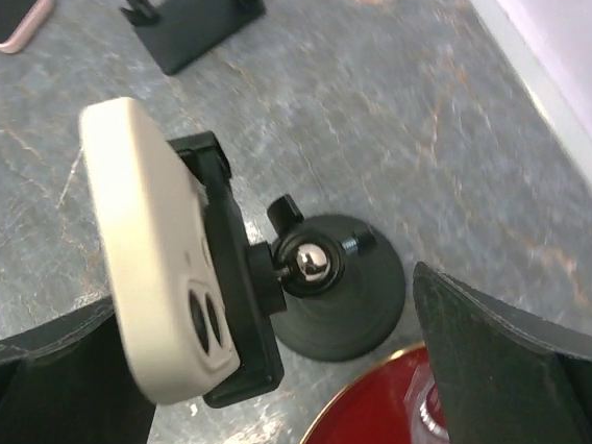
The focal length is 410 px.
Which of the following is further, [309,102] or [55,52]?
[55,52]

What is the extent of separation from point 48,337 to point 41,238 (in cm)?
32.3

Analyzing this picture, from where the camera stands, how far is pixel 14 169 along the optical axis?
37.5 cm

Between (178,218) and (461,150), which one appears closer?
(178,218)

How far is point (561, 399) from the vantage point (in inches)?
2.57

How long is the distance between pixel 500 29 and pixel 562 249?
0.197 metres

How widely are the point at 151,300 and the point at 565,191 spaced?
1.109ft

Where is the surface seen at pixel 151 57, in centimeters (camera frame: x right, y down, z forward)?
(-13.7, -15.5, 38.4)

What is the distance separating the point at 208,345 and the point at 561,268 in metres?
0.303

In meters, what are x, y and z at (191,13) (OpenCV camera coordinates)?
(-0.099, -0.198, 0.382)

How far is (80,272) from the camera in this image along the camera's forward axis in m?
0.346

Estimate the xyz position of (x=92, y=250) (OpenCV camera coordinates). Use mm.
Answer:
(-174, 24, 349)

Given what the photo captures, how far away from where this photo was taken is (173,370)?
8.0cm

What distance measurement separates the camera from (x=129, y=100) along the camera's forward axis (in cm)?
9.6

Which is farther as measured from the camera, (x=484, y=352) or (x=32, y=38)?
(x=32, y=38)

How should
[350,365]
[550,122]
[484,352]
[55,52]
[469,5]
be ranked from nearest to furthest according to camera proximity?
[484,352], [350,365], [550,122], [469,5], [55,52]

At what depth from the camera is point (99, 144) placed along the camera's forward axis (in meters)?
0.090

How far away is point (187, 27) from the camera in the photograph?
1.243 feet

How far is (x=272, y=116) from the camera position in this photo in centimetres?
35.6

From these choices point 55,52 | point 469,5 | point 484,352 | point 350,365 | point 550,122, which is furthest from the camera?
point 55,52

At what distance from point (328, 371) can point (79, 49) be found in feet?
1.239

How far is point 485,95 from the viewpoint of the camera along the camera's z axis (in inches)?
13.33

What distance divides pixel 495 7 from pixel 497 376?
37.5cm
